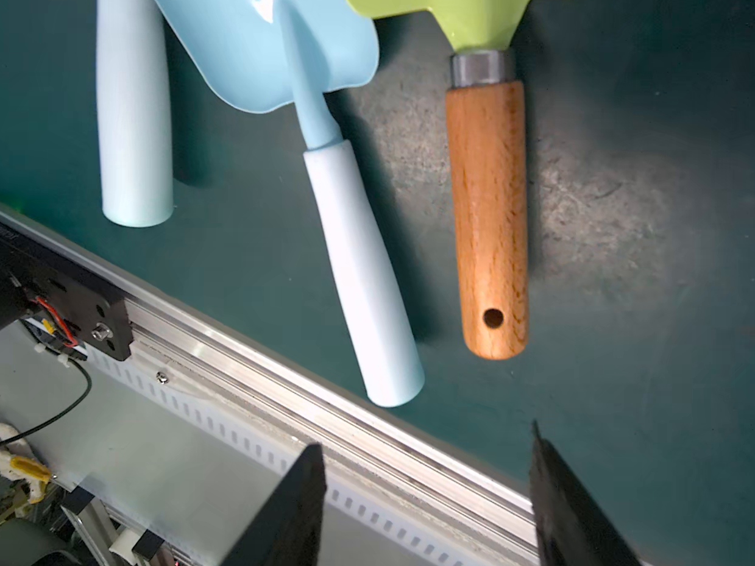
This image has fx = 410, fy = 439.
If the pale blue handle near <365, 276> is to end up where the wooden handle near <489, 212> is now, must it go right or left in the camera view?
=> right
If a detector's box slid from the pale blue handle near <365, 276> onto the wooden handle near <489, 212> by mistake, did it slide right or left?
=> right
